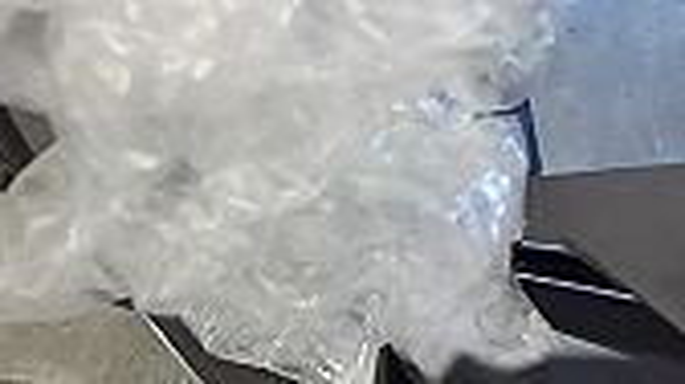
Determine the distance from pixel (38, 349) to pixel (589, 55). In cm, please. The Euclidean distance from pixel (38, 349) to pixel (589, 55) measures 158.0 centimetres.
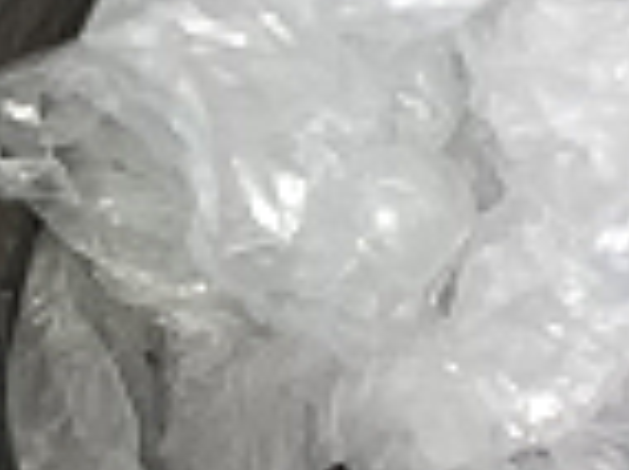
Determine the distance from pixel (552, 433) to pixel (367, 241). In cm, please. The Euclidean distance from pixel (552, 433) to pixel (367, 241) measures 5.4 centimetres.
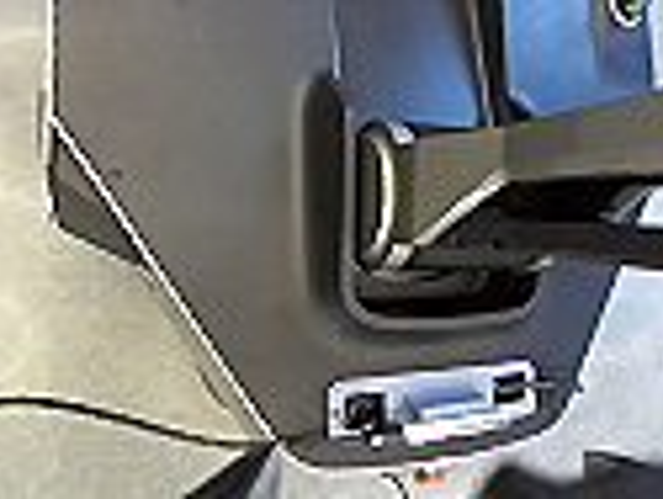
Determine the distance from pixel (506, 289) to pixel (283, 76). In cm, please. The Euclidean distance from pixel (506, 289) to pixel (283, 76) measures 29.9 centimetres.
